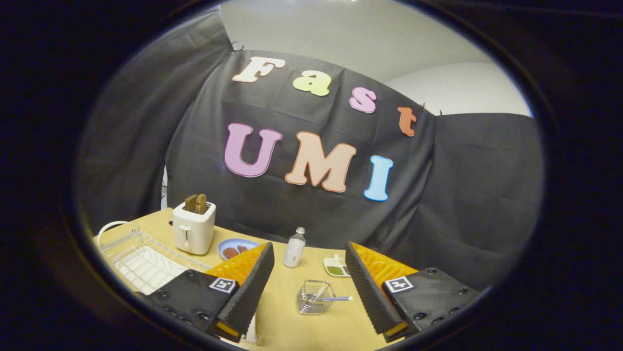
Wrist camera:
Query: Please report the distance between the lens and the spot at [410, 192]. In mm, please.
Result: 1034mm
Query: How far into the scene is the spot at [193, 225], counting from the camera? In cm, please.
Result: 39.9cm
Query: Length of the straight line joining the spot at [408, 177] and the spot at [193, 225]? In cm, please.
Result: 124.3cm
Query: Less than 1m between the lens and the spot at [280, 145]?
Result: yes
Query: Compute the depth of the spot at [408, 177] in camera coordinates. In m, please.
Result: 0.998m
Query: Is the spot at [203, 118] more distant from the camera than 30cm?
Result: yes
